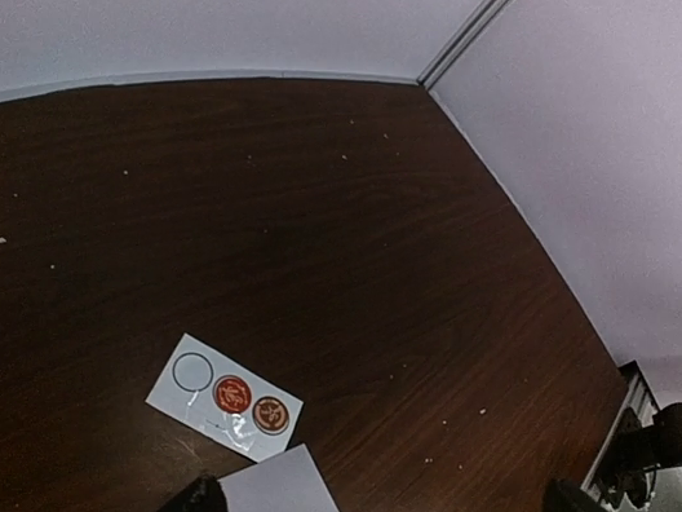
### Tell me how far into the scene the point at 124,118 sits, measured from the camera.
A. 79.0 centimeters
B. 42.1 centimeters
B

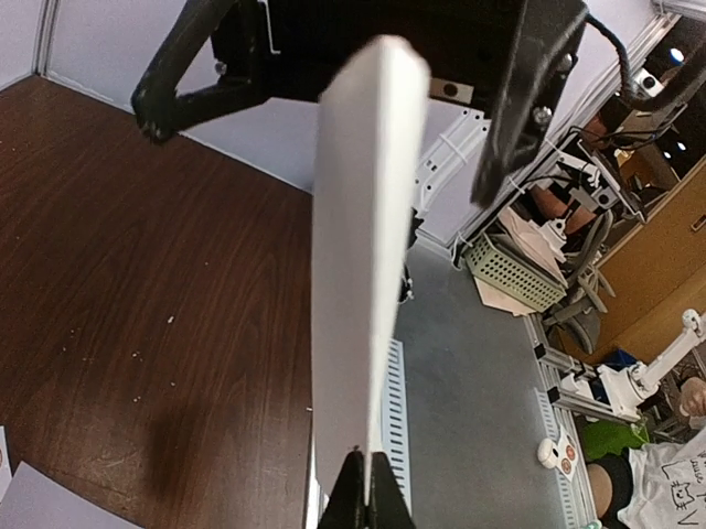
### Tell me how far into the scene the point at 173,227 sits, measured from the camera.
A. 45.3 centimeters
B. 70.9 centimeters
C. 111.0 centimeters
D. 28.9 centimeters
A

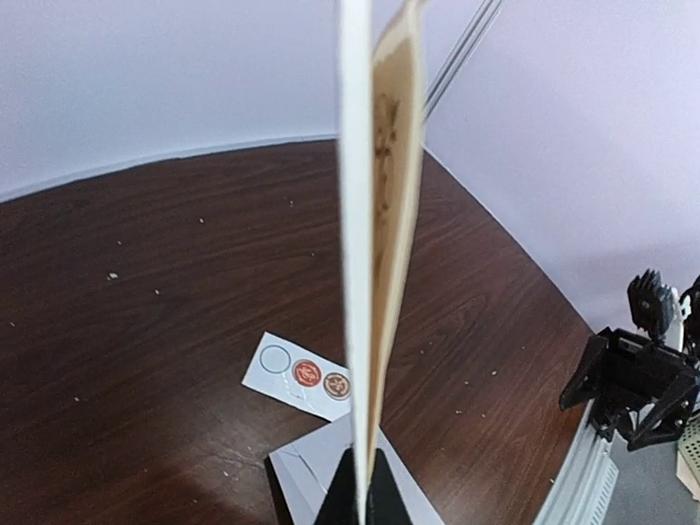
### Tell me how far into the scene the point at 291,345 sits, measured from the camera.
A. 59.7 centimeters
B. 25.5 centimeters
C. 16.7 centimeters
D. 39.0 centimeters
D

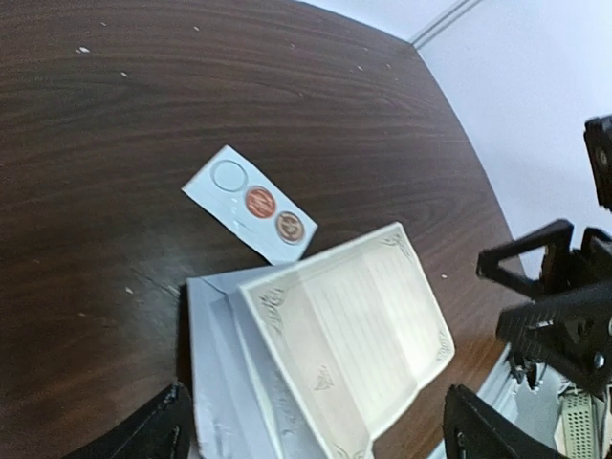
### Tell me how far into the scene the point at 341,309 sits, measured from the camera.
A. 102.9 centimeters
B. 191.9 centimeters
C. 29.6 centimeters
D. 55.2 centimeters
C

